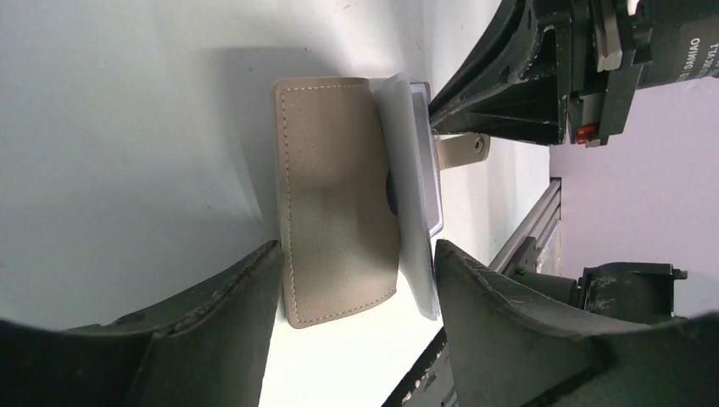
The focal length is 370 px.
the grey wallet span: 9.7 centimeters
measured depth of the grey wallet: 14.6 centimeters
